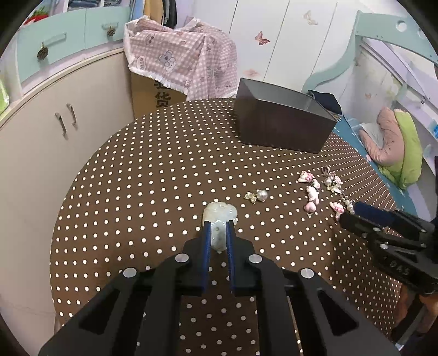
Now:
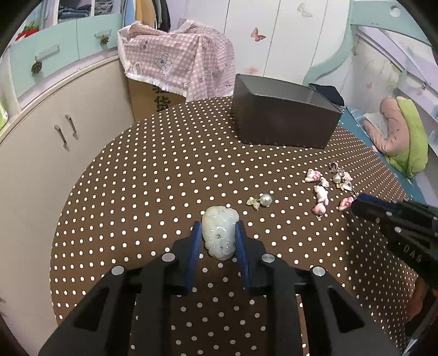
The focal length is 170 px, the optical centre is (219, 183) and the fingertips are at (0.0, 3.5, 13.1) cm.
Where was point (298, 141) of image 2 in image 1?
[293, 144]
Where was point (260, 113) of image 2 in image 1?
[261, 116]
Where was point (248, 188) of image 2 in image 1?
[246, 184]
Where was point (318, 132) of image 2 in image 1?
[313, 138]
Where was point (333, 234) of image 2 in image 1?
[322, 230]
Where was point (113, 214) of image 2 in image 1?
[119, 210]
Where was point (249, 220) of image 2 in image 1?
[246, 212]
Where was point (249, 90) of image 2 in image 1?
[252, 95]
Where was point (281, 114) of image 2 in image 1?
[280, 119]
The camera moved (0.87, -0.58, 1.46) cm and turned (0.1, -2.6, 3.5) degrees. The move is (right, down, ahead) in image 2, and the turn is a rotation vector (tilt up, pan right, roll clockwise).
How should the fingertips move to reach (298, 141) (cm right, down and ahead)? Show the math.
In image 1: (293, 144)
Lens distortion: too large to triangulate
Depth ≈ 21.4 cm
Right of the camera ≈ 11.0 cm
Down from the camera ≈ -5.9 cm
From the fingertips = (right, down, depth) - fingertips = (11.0, -5.9, 21.4) - (0.0, 3.5, 13.1) = (11.0, -9.4, 8.3) cm
If I closed now, would that point be between the fingertips? no
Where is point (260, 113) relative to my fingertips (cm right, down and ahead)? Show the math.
In image 1: (261, 116)
Lens distortion: small
Without the rotation = (261, 116) rotated by (-0.1, 2.6, -3.5) degrees = (265, 113)
Disparity in x = 265 - 260 = 5 px, too small to triangulate
Depth ≈ 17.7 cm
Right of the camera ≈ 4.7 cm
Down from the camera ≈ -8.0 cm
From the fingertips = (right, down, depth) - fingertips = (4.7, -8.0, 17.7) - (0.0, 3.5, 13.1) = (4.7, -11.5, 4.6) cm
If I closed now, would that point be between the fingertips? no
